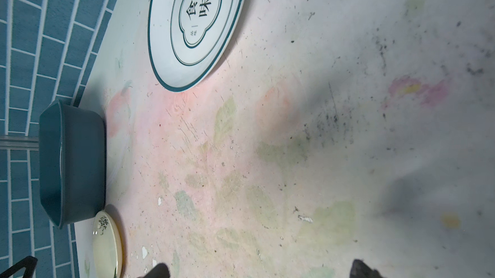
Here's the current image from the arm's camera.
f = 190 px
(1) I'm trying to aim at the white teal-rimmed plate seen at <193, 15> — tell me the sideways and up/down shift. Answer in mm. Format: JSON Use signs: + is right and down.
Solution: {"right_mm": -74, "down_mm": -136}
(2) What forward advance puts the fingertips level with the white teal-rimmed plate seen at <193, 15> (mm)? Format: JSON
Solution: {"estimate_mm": 223}
